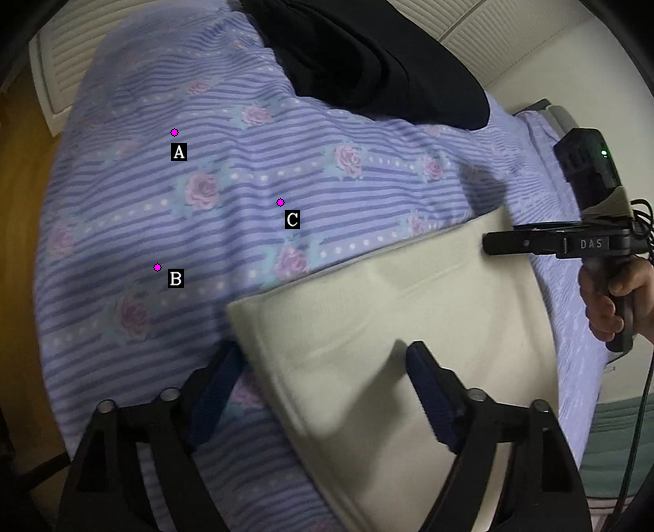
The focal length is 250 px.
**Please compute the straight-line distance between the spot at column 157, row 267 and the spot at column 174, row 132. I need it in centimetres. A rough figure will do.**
7 cm

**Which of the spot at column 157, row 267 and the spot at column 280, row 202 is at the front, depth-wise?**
the spot at column 157, row 267

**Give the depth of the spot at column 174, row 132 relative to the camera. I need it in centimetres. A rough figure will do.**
10 cm

